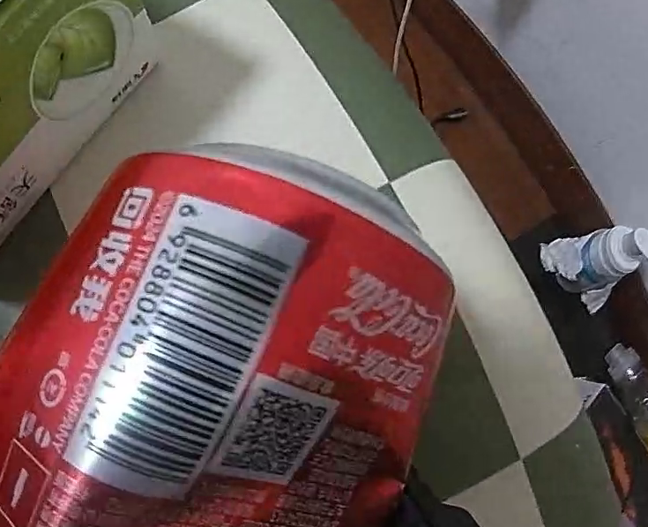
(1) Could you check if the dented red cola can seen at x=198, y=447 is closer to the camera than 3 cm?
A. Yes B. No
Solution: B
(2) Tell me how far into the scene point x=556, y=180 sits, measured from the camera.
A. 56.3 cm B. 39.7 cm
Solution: A
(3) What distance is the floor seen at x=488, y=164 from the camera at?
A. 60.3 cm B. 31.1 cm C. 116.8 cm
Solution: A
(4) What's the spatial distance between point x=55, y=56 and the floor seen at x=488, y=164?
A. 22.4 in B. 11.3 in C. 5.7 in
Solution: A
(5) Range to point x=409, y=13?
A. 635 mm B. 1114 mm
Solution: A
